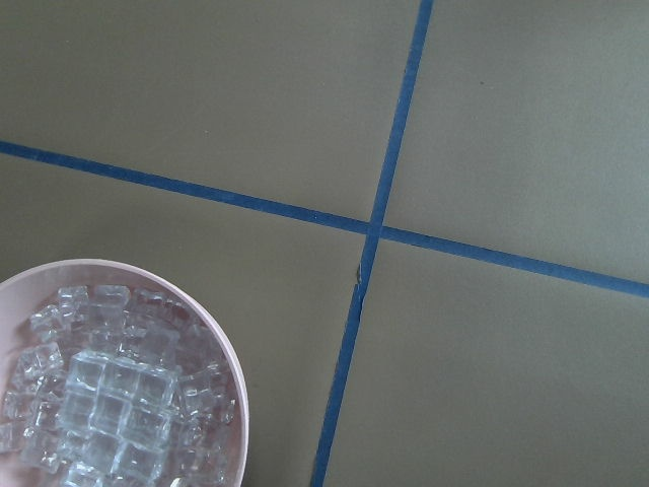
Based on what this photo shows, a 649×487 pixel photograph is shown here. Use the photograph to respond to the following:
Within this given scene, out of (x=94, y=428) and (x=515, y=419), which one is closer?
(x=94, y=428)

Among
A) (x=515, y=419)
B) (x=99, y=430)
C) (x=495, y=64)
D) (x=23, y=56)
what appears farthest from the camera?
(x=23, y=56)

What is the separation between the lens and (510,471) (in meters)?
0.351

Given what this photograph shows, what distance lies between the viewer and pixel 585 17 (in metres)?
0.376

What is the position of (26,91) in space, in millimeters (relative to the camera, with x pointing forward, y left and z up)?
(399, 256, 128)

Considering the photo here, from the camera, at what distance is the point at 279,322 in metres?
0.370

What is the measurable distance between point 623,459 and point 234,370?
0.973 ft

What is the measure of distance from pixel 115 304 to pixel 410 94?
275 millimetres

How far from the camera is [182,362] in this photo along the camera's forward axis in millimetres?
319

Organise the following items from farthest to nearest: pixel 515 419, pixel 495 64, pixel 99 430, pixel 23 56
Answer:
pixel 23 56 > pixel 495 64 > pixel 515 419 > pixel 99 430

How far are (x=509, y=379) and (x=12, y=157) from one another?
443 mm

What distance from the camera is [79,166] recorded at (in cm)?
39.1

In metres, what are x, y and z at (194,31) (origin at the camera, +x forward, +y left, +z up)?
(0.395, 0.111, 0.177)

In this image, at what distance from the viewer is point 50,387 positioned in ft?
1.065

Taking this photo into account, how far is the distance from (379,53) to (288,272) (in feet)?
0.635

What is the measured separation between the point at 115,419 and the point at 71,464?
0.043 metres

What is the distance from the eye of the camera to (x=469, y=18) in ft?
1.252

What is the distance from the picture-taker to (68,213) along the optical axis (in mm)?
388

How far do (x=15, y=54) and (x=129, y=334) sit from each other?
0.273 metres

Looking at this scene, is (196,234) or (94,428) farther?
(196,234)

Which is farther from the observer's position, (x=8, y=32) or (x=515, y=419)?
(x=8, y=32)

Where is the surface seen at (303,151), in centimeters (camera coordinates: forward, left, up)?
(38.1, 1.8, 7.3)

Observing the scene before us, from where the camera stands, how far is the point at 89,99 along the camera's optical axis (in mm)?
396
